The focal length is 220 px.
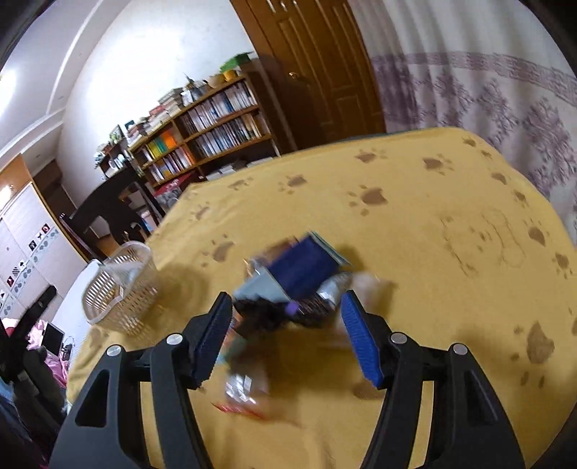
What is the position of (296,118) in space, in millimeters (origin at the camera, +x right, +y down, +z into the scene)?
(73, -967, 1614)

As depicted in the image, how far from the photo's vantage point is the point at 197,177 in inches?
75.73

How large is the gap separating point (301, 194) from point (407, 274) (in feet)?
0.77

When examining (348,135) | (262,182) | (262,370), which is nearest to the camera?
(262,370)

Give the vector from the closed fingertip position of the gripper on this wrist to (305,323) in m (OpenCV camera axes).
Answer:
(0.014, 0.034, 0.044)

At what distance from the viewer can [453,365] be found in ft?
0.17

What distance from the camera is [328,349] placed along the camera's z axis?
0.18 meters

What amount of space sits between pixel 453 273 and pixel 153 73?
2.56m

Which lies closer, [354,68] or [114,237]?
[114,237]

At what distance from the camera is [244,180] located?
1.705 feet

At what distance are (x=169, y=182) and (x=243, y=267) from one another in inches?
86.59

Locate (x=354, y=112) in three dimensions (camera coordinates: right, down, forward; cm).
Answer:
(51.5, -96.4, 145.4)

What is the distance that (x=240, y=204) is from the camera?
0.43m

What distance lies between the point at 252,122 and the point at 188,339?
1.75 meters

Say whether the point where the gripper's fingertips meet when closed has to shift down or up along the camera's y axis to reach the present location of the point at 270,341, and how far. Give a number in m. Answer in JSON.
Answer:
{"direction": "down", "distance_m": 0.066}

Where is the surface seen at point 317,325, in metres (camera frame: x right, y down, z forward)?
(0.025, 0.075, 0.176)

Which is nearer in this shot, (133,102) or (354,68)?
(354,68)

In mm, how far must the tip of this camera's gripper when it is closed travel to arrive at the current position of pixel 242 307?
46

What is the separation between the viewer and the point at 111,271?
28.1 centimetres

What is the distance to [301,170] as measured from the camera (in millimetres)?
451

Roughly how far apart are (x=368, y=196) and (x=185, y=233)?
1.180 feet

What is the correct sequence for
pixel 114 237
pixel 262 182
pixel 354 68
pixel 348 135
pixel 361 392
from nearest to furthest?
1. pixel 361 392
2. pixel 262 182
3. pixel 114 237
4. pixel 354 68
5. pixel 348 135

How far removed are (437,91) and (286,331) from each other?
959 millimetres

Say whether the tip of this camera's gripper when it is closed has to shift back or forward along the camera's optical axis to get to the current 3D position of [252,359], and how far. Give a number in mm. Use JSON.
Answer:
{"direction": "forward", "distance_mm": 44}

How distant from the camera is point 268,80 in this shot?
1417mm

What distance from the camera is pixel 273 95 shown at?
1.49 m
